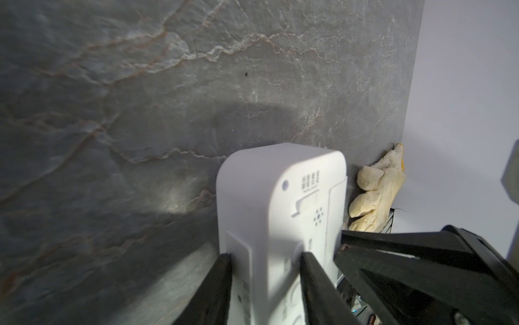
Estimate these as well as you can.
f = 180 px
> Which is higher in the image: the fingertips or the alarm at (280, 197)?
The alarm at (280, 197) is higher in the image.
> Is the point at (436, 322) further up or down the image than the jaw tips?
The point at (436, 322) is further down in the image.
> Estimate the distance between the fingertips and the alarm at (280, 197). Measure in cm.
About 4.3 centimetres from the alarm at (280, 197).
